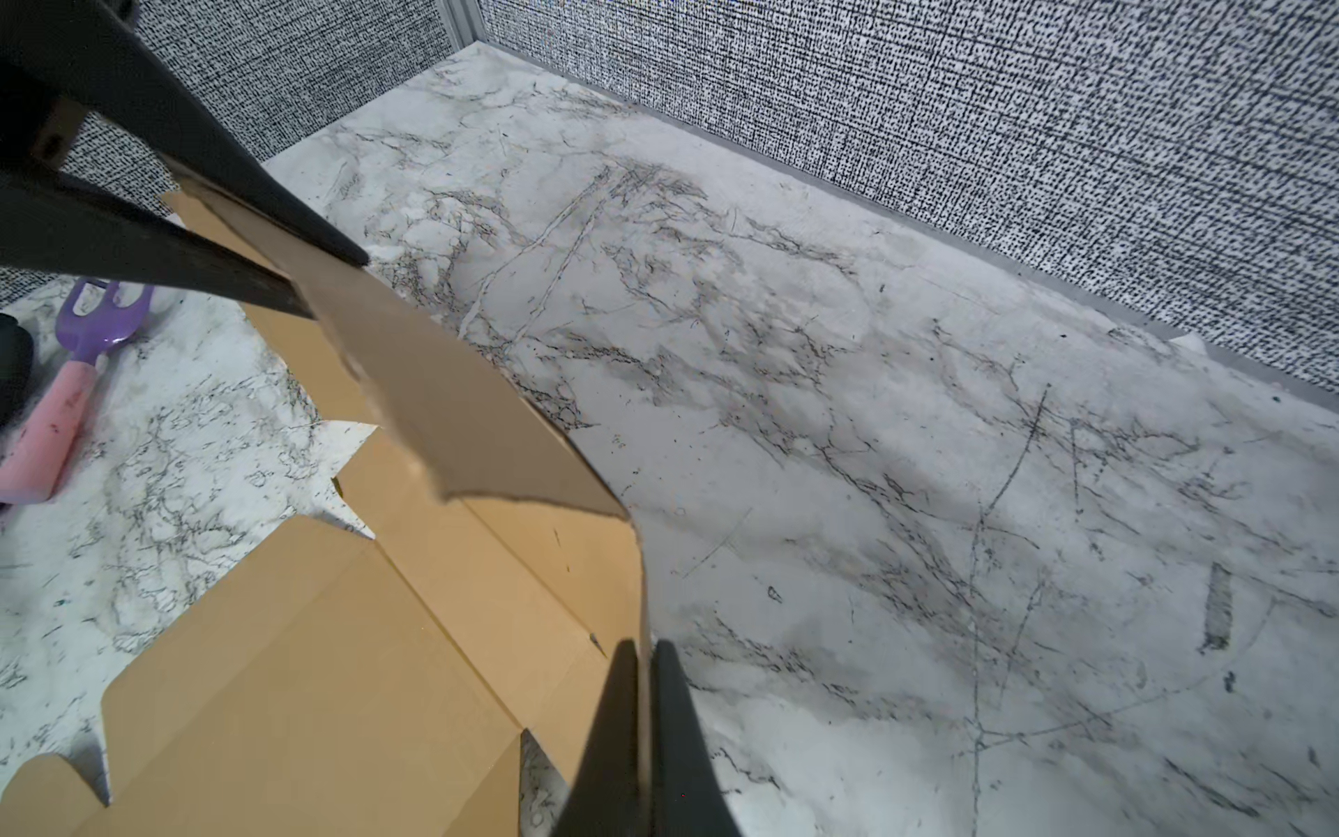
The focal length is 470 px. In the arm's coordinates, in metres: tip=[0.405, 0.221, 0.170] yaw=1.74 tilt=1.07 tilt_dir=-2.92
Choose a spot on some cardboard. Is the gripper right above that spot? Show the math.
Cardboard: pixel (332, 702)
Where the gripper would land: (672, 709)
Offset right in the picture: about -0.170 m
Offset up in the picture: about 0.005 m
Picture right, in the arm's axes = (cos(yaw), sin(yaw)) = (cos(1.74), sin(1.74)) = (-0.168, 0.986)
Picture up, in the arm's axes = (-sin(yaw), cos(yaw)) = (-0.986, -0.168)
Move = offset right * picture right + offset up * picture up = -0.170 * (-0.168, 0.986) + 0.005 * (-0.986, -0.168) = (0.024, -0.168) m
New position = tip + move = (0.405, 0.221) + (0.024, -0.168) = (0.429, 0.053) m
Distance to move = sqrt(0.024^2 + (-0.168)^2) = 0.170 m
Lined up (within 0.02 m)? 0.170 >= 0.02, so no
